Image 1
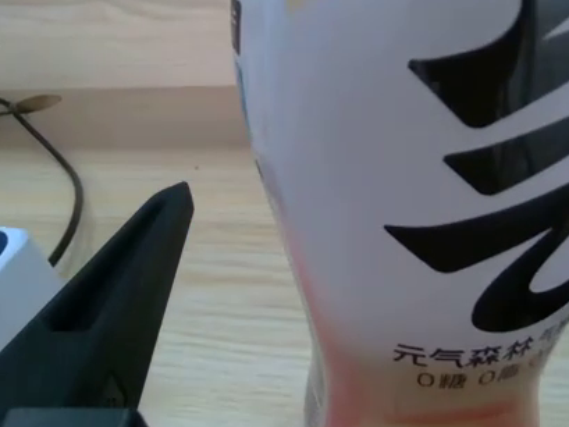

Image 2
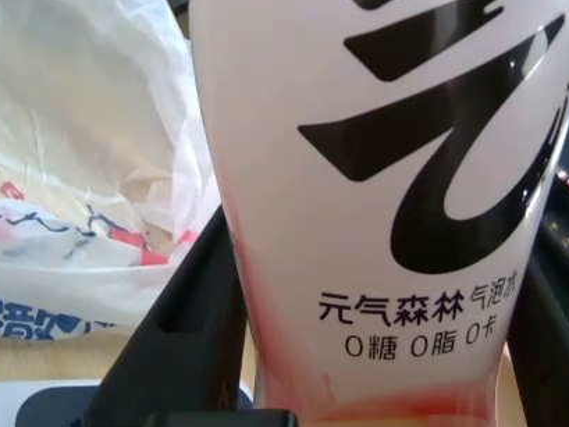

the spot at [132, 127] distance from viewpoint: 40 cm.
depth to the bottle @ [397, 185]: 6 cm.
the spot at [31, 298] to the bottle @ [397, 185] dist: 19 cm.
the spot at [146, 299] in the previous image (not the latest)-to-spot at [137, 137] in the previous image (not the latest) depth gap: 31 cm.
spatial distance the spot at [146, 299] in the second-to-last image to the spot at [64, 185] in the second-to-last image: 30 cm.
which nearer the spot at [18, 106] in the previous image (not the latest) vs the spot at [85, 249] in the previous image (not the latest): The spot at [85, 249] in the previous image (not the latest).
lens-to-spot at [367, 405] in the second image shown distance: 8 cm.
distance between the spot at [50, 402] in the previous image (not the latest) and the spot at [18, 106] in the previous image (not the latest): 51 cm.
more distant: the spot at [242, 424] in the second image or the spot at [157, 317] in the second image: The spot at [157, 317] in the second image.
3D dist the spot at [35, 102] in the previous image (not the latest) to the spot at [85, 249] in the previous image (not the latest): 28 cm.
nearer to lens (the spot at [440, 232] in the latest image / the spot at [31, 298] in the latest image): The spot at [440, 232] in the latest image.
